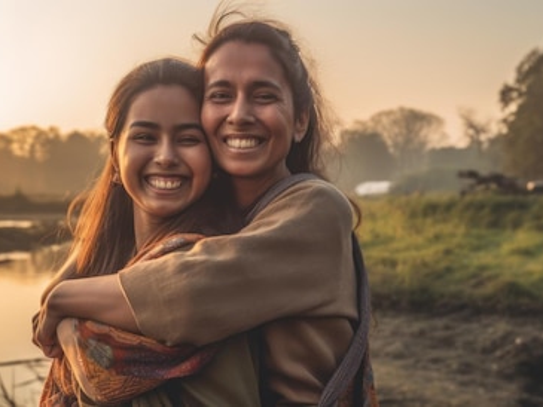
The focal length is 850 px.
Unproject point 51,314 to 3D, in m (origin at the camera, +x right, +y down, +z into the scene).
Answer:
(-0.54, 0.27, 2.04)

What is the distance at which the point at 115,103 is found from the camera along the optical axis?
225 centimetres

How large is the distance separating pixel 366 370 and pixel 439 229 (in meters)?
14.6

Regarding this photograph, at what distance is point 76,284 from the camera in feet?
6.50

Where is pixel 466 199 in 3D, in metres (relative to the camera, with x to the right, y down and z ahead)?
(4.18, -0.08, 18.52)

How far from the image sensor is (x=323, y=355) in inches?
76.1

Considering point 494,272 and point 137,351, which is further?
point 494,272

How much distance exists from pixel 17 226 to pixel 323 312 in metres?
30.3

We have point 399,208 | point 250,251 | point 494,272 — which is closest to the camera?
point 250,251

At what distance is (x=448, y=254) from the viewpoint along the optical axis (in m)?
13.7

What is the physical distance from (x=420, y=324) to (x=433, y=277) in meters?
1.68

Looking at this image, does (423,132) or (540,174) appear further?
(423,132)

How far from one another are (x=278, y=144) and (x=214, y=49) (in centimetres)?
31

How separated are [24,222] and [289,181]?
114 feet

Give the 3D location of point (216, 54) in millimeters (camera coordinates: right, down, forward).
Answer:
(-141, -383, 2167)

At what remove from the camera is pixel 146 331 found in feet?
5.91

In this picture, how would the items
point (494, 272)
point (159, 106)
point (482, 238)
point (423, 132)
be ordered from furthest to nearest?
point (423, 132) → point (482, 238) → point (494, 272) → point (159, 106)

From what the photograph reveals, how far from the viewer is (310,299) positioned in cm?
188

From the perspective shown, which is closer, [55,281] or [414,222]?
[55,281]

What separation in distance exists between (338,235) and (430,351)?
27.0ft

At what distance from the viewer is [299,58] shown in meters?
2.27

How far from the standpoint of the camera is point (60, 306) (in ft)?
6.55

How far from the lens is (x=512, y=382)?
28.9 feet
